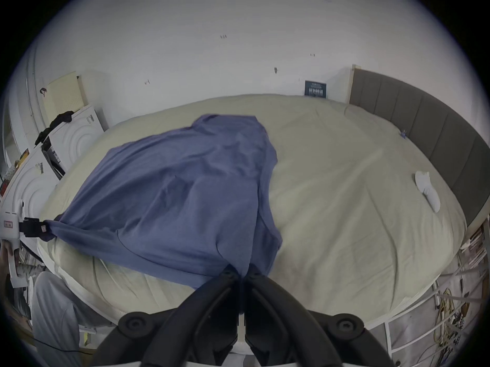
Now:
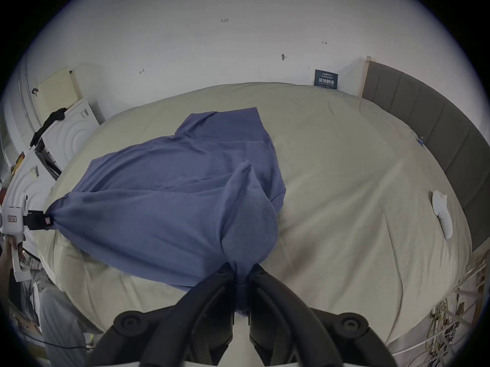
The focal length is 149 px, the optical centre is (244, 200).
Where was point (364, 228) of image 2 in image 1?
[349, 195]
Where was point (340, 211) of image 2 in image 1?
[326, 183]
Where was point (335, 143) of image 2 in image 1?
[320, 138]
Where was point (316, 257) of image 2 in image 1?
[309, 214]
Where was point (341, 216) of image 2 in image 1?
[327, 186]
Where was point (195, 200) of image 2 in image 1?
[207, 176]
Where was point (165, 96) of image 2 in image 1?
[167, 106]
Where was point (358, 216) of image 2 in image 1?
[343, 186]
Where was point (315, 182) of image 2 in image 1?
[304, 164]
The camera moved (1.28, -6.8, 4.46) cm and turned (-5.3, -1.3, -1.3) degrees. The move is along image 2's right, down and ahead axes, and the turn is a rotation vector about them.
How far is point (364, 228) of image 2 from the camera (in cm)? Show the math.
In image 1: (349, 195)
Lens distortion: too large to triangulate
Estimated depth ≈ 17.5 cm
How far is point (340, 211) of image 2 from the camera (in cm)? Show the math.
In image 1: (326, 183)
Lens distortion: too large to triangulate
Estimated depth ≈ 19.6 cm
